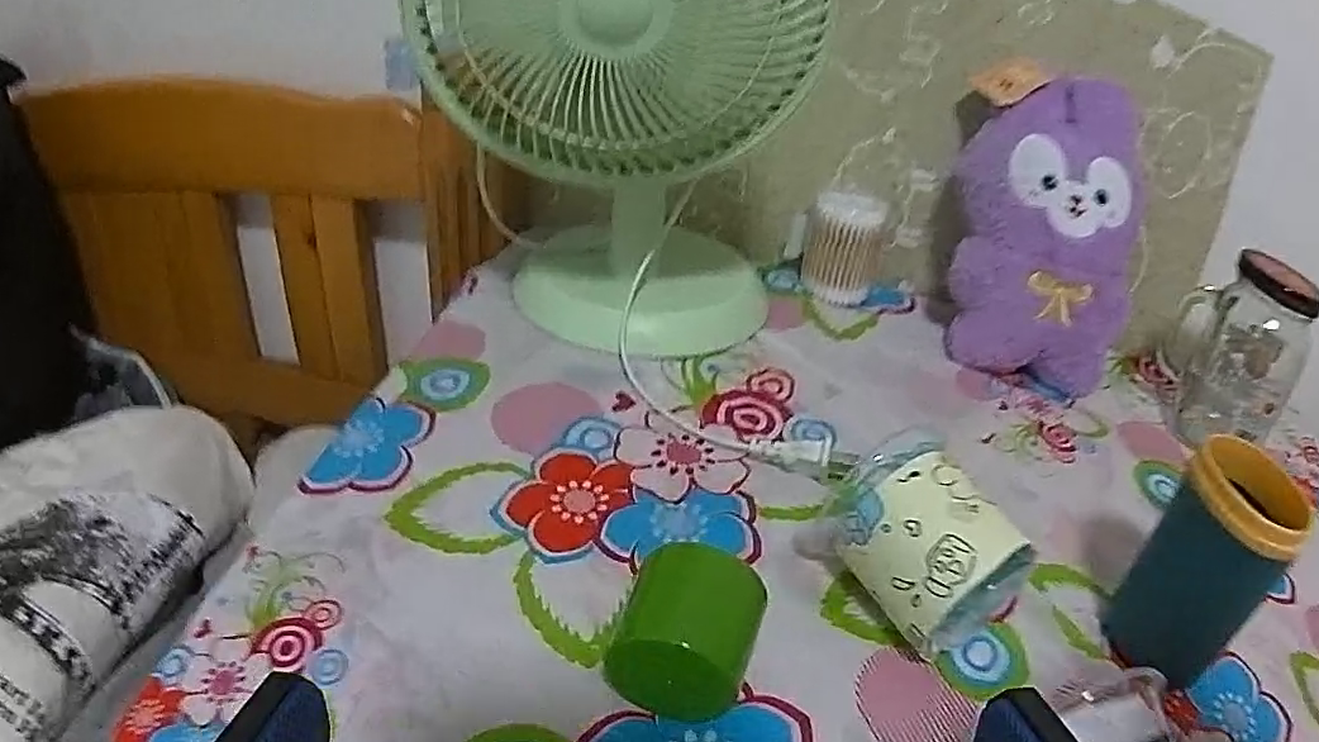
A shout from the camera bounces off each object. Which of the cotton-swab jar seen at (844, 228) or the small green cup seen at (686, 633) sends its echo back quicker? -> The small green cup
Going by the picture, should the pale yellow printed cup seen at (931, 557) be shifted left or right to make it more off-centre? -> Right
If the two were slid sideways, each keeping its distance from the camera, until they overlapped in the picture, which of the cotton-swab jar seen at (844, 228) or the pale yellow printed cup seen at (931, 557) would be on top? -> The pale yellow printed cup
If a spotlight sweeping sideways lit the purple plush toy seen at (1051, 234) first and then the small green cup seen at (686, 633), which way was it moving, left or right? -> Left
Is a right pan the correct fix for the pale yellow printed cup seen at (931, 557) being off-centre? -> Yes
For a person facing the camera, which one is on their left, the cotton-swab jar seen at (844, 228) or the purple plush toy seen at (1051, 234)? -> The purple plush toy
